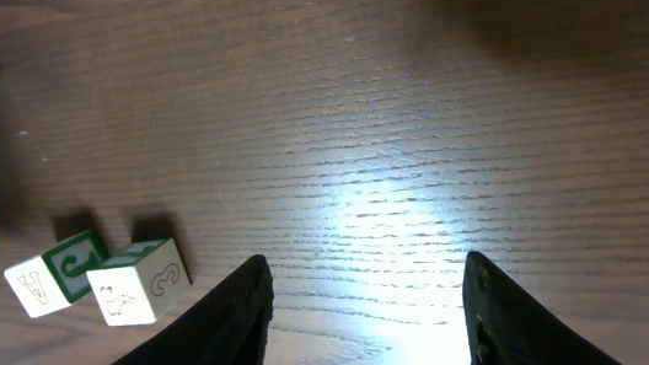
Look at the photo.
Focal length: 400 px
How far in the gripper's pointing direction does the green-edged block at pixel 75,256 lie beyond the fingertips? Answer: I'd say 3.6 in.
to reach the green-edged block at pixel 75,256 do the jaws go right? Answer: No
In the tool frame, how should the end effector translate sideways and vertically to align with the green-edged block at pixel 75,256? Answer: Shift 5.9 in left and 2.7 in down.
